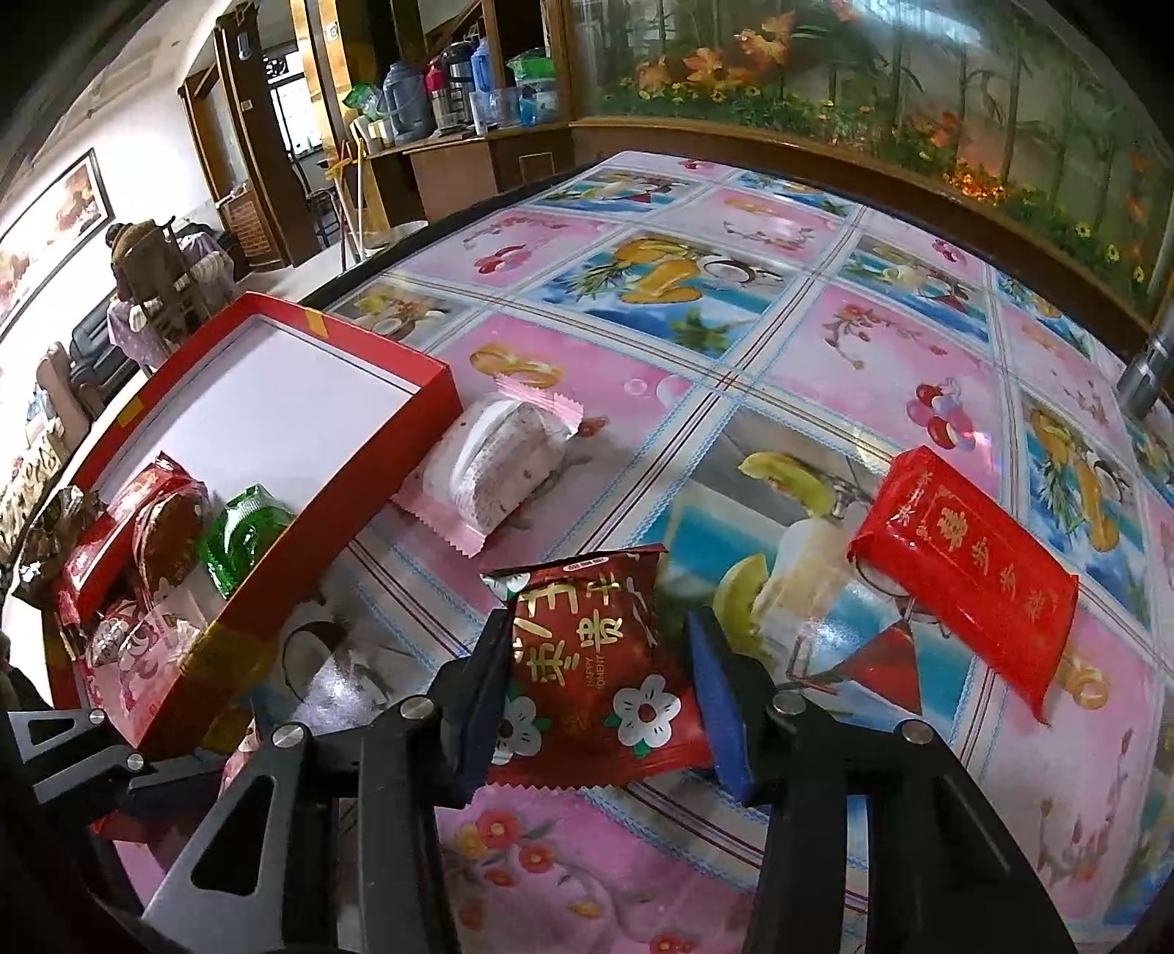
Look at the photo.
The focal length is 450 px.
> To end up at the matching flower-printed red packet @ (x=601, y=707), does the pink packet @ (x=511, y=439) have to move farther from the camera or closer to it?
closer
> Picture-wise, is the pink packet @ (x=511, y=439) up or down from the matching flower-printed red packet @ (x=601, y=707)?
up
